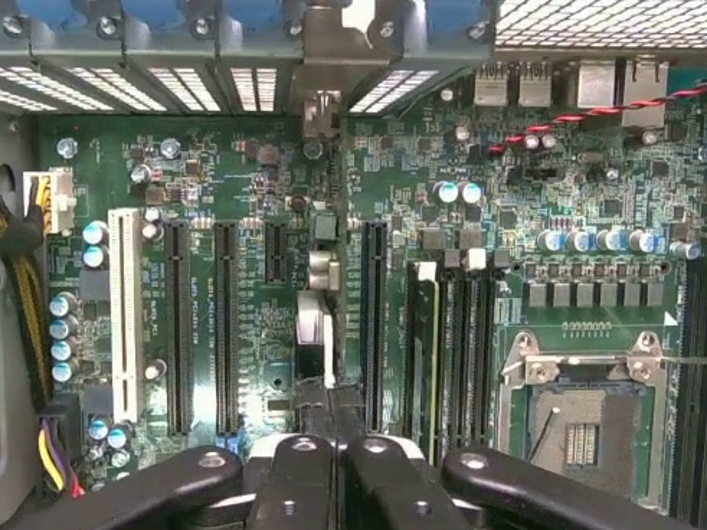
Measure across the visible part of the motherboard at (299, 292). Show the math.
Real size ≈ 27.4 cm
Endpoints: (50, 284), (686, 305)
Size in the image = sqrt((686 - 50)^2 + (305 - 284)^2) = 636 px
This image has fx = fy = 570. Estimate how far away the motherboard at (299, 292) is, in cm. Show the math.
Depth = focal length * real size / size in the image = 570 * 27.4 / 636 = 24.6 cm
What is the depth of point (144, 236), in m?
0.23
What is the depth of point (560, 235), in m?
0.24
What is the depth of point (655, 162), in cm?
24.0
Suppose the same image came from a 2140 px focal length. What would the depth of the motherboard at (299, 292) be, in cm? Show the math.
Depth = focal length * real size / size in the image = 2140 * 27.4 / 636 = 92.2 cm
